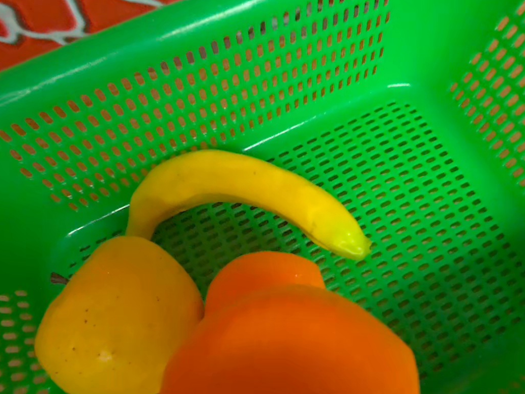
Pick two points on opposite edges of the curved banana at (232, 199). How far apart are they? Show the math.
Physical size ~ 13.3 cm
Edges: (137, 189), (347, 211)
Size in pixels = sqrt((347 - 137)**2 + (211 - 189)**2) = 211 px
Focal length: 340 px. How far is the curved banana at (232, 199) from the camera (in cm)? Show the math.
Distance from the camera = focal length * physical size / size in pixels = 340 * 13.3 / 211 = 21.4 cm
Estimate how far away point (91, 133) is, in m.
0.196
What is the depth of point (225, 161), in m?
0.213
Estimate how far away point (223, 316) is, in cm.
8.3
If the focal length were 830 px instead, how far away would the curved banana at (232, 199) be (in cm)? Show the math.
Distance from the camera = focal length * physical size / size in pixels = 830 * 13.3 / 211 = 52.3 cm
